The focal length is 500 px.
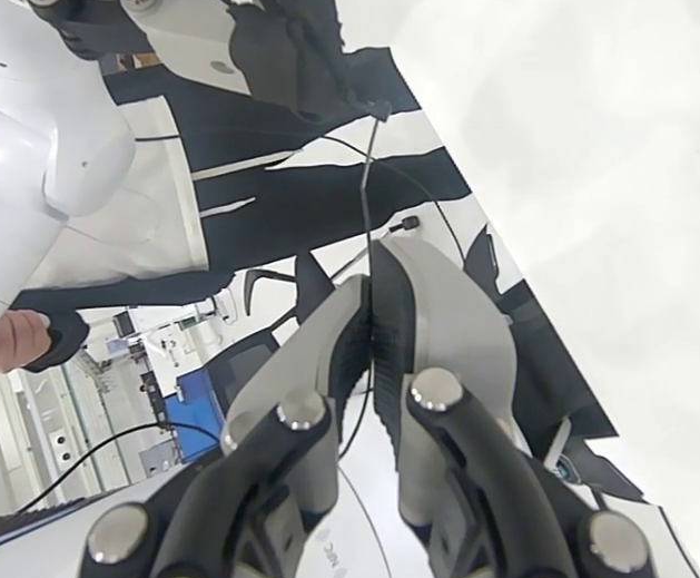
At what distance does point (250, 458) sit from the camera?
0.263 ft

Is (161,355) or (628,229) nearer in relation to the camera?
(628,229)

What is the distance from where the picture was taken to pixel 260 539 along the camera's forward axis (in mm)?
77

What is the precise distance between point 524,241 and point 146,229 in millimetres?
577

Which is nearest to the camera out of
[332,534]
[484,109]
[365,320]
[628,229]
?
[365,320]

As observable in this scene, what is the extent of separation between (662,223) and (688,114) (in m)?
0.072

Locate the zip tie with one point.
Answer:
[367, 188]

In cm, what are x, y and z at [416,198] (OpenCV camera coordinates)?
(15.4, -20.8, 112.0)

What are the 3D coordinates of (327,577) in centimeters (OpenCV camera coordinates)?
(-1.6, 21.8, 38.5)

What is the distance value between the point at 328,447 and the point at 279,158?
2.864 feet

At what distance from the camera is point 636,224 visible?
34.4 centimetres

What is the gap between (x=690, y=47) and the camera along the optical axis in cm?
27.8

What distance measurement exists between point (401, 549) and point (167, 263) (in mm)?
592

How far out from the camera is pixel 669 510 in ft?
1.318

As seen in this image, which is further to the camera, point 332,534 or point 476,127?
point 476,127

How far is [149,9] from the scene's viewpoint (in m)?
0.115

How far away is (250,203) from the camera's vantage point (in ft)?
2.854

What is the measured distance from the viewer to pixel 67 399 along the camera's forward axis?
432.9 cm
